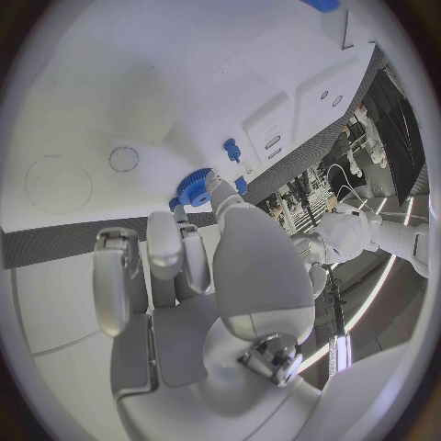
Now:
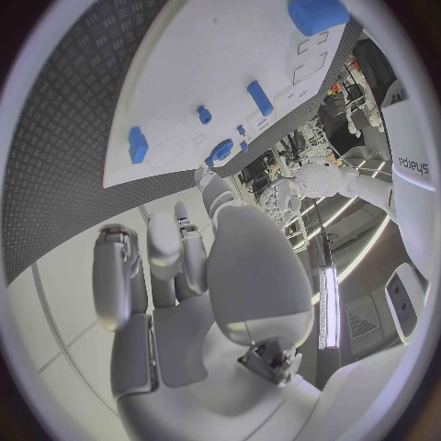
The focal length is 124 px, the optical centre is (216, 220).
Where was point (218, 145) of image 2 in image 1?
[187, 179]
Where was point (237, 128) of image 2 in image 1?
[225, 145]
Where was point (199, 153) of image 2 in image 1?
[150, 192]
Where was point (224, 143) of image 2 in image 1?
[200, 176]
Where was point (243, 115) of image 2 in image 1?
[233, 108]
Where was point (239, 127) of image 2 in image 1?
[228, 143]
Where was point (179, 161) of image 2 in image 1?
[108, 203]
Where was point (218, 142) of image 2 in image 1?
[186, 173]
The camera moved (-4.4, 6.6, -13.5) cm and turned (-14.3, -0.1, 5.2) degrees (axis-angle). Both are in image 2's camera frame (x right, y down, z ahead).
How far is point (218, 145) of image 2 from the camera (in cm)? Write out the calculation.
Match in image 1: (187, 179)
Lens distortion: too large to triangulate
Estimated depth ≈ 26.6 cm
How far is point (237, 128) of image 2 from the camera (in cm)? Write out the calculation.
Match in image 1: (225, 145)
Lens distortion: too large to triangulate
Estimated depth ≈ 23.9 cm
